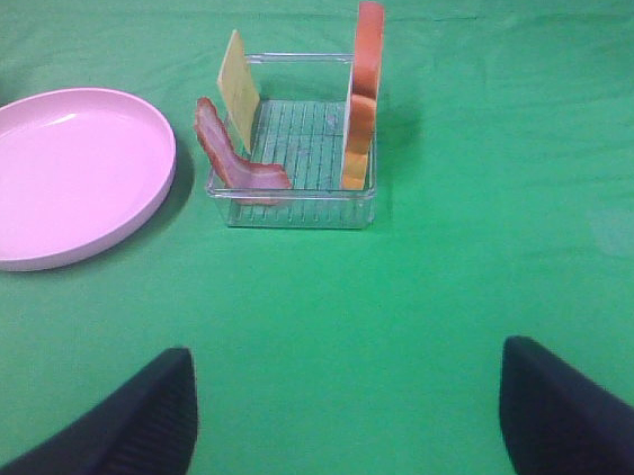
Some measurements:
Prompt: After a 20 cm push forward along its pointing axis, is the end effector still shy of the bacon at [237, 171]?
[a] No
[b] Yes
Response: b

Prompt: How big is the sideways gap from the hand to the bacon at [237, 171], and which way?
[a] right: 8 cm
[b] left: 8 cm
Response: b

